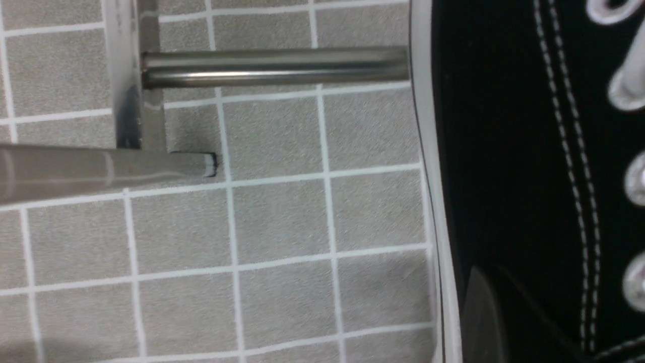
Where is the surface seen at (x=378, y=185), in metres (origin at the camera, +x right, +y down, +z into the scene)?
(0.028, -0.001, 0.235)

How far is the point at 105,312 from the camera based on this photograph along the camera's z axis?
229 millimetres

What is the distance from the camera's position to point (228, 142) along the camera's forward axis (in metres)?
0.229

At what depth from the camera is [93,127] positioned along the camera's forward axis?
0.224m

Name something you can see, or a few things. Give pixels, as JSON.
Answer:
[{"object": "rack tube", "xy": [277, 66]}]

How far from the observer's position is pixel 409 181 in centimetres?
23.6

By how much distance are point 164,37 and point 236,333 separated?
0.153 meters

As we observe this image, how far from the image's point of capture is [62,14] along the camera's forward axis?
220mm

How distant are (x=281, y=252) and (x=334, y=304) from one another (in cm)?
3.9

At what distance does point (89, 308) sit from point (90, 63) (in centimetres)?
12.1

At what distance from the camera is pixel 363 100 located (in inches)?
9.17

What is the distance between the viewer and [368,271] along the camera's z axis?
0.779ft

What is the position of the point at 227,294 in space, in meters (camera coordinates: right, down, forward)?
(-0.050, 0.055, 0.233)

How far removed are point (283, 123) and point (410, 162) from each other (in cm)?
6.8

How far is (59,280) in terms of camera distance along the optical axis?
22.7 cm
